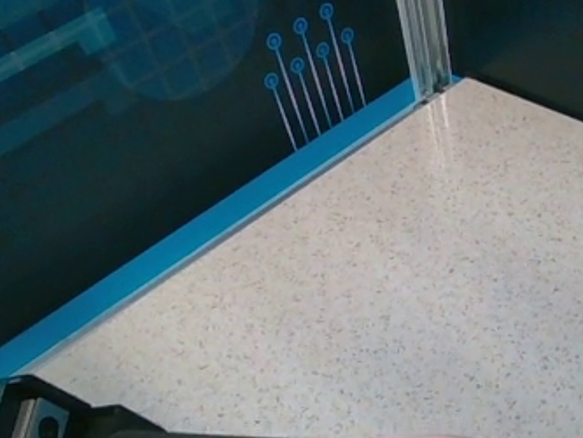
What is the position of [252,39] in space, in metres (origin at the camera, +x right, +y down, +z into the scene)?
(-0.039, -0.190, 0.760)

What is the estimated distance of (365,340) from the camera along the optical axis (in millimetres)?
589

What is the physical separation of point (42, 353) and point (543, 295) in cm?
49.6

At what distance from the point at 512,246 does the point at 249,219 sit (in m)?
0.291

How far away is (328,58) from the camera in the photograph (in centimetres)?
82.5

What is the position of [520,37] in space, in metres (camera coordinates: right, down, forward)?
(0.253, -0.199, 0.757)

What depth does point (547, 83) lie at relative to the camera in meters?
0.757

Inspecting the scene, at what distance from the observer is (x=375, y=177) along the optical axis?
757 millimetres

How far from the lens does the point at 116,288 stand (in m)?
0.754

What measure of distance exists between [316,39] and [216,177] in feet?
0.636

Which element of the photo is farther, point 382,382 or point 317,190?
point 317,190

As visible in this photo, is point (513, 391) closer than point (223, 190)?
Yes

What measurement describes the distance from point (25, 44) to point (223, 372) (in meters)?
0.336

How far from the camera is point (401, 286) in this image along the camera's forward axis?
2.053 feet

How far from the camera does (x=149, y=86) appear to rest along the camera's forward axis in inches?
28.25

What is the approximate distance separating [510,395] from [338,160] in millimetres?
385

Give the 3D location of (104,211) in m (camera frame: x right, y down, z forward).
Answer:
(-0.196, -0.007, 0.744)

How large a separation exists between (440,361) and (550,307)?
10.6 centimetres

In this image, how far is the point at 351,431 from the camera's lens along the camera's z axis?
524mm

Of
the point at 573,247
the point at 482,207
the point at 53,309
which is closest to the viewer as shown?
the point at 573,247

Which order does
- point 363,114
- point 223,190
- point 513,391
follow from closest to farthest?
1. point 513,391
2. point 223,190
3. point 363,114

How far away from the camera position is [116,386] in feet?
2.069

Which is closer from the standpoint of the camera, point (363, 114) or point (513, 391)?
point (513, 391)
